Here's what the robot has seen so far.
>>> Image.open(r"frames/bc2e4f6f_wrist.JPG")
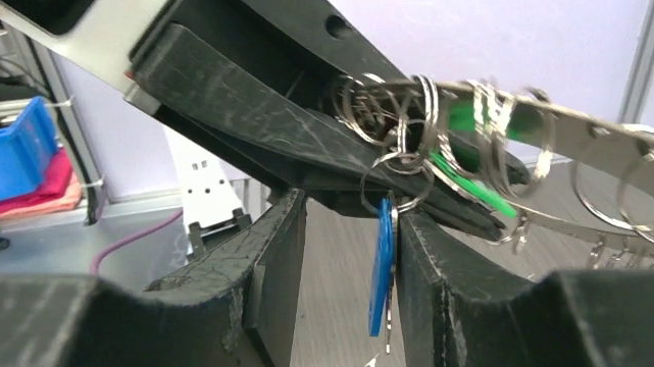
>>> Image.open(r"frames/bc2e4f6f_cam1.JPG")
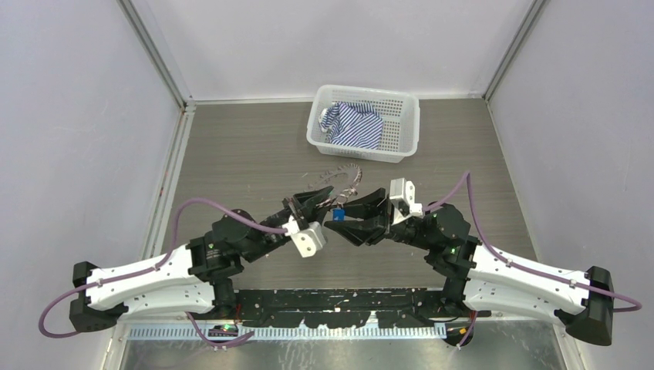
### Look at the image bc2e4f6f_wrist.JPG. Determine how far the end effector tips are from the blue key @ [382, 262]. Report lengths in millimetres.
27

